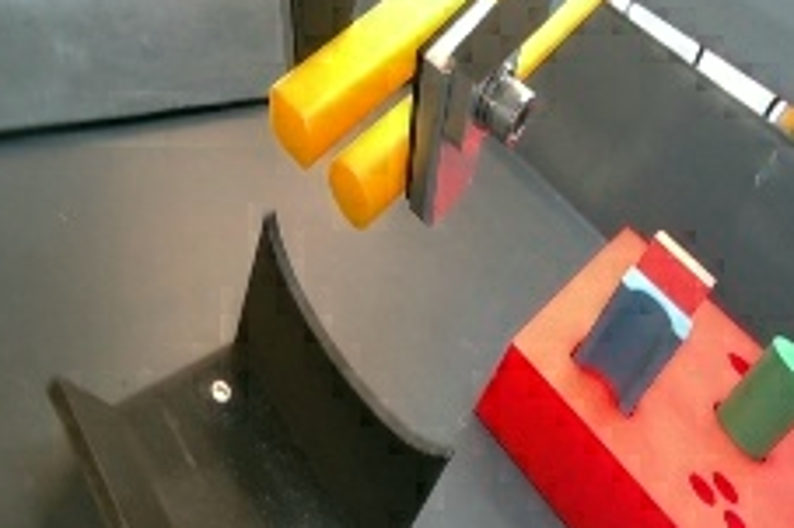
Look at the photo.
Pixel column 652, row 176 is 6 cm above the table.
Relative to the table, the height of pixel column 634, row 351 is 8 cm.
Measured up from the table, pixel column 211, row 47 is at 3 cm.
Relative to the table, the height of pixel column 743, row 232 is 8 cm.
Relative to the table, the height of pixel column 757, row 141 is 13 cm.
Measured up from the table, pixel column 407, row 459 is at 6 cm.
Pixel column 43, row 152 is 0 cm above the table.
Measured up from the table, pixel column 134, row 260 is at 0 cm.
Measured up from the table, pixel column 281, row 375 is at 2 cm.
